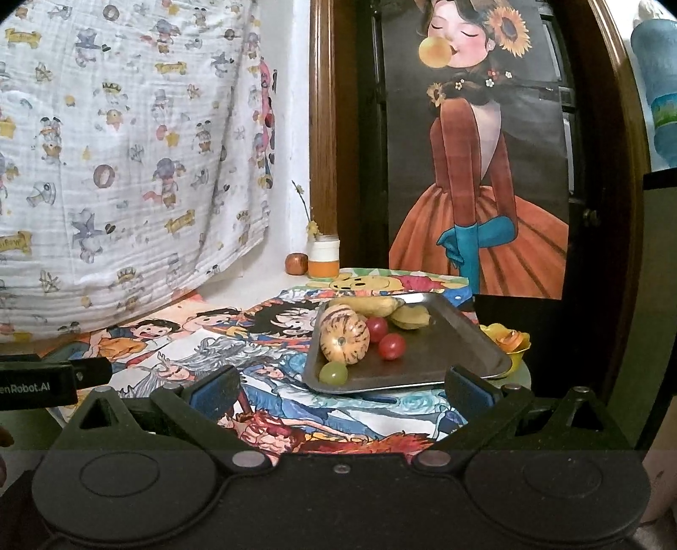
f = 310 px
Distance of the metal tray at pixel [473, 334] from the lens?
0.350 meters
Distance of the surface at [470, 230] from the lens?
0.901 meters
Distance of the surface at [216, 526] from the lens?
0.036 meters
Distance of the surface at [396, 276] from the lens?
0.761 meters
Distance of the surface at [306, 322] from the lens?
0.467 meters
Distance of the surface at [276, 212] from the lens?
0.805 meters
